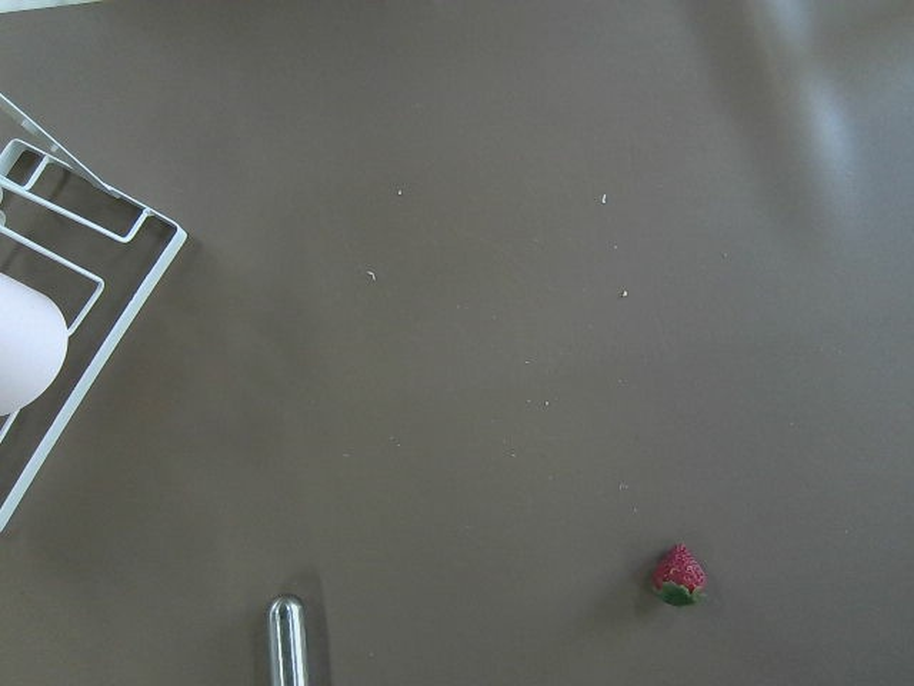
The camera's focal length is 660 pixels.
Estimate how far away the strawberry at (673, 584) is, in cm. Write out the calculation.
Actual size ≈ 3.2 cm
Edges: (661, 597), (696, 562)
Size in the image = √((696 - 661)² + (597 - 562)²) = 49 px
Depth = focal length · actual size / size in the image = 660 · 3.2 / 49 = 43.1 cm
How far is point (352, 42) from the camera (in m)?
0.485
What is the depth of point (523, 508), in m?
0.438
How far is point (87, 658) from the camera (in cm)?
40.4
